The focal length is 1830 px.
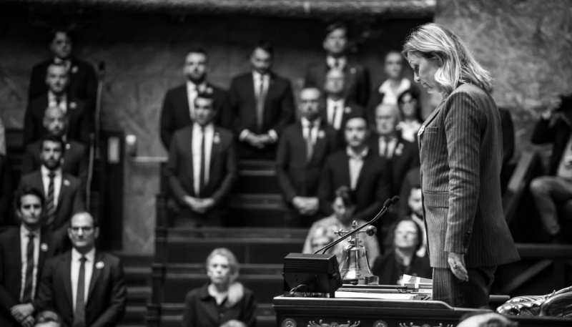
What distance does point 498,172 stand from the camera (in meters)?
6.68

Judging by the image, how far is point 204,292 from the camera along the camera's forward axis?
1375 cm

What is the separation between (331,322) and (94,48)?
1404 cm

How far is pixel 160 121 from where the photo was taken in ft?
58.8

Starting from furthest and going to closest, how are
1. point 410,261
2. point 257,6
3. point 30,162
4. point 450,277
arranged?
point 257,6 → point 30,162 → point 410,261 → point 450,277

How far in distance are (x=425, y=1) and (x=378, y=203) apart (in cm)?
390

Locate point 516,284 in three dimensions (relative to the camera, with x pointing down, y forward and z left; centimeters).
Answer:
(93, 1411, -178)

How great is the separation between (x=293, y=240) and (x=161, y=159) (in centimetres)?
446

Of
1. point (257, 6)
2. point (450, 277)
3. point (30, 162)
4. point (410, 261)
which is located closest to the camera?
point (450, 277)

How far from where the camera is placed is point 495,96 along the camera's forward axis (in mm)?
18406

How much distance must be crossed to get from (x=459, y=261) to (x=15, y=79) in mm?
14295

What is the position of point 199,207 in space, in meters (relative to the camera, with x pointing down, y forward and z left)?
(0.38, 15.77, 0.75)

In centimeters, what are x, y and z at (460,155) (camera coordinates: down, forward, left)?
(-3, 637, -61)

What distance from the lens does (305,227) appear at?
15.9 meters

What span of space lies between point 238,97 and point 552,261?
14.9 feet

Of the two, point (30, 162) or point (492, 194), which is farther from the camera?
point (30, 162)

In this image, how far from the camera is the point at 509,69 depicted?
18531 millimetres

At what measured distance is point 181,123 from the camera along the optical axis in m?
17.4

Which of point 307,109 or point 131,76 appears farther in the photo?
point 131,76

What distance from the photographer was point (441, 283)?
654 centimetres

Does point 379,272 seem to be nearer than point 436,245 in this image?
No

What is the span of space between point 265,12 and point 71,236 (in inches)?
228

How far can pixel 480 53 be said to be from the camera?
18.6 m
